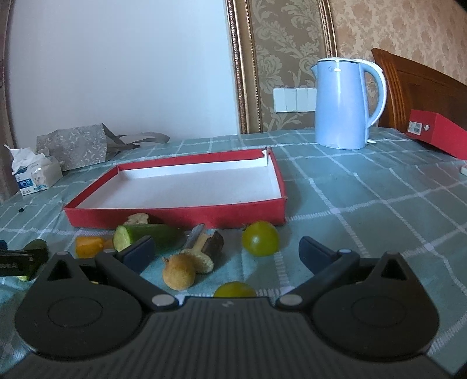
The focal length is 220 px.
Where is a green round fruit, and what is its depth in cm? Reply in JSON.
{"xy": [260, 238], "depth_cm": 19.2}
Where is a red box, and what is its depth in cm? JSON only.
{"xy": [190, 186], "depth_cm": 36.1}
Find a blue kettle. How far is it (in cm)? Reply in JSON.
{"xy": [343, 119], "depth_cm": 46.2}
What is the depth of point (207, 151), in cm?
55.2
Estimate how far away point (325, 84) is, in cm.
46.6
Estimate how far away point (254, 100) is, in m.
0.72
